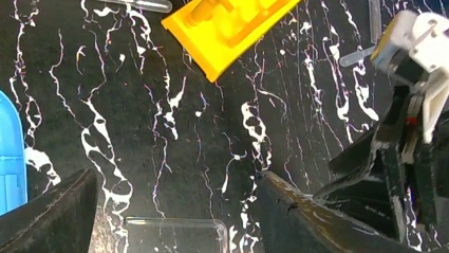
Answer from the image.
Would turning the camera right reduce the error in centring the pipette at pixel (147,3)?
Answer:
no
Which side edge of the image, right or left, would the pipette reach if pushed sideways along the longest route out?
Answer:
right
